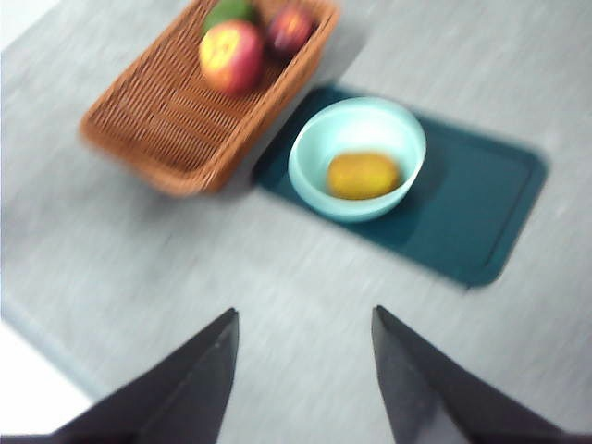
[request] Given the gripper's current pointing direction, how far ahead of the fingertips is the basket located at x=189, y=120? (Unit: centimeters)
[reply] roughly 41.8 cm
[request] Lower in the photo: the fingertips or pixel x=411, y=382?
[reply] pixel x=411, y=382
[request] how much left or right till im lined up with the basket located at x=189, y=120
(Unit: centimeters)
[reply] left 14.0 cm
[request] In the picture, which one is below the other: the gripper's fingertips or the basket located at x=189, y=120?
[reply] the gripper's fingertips
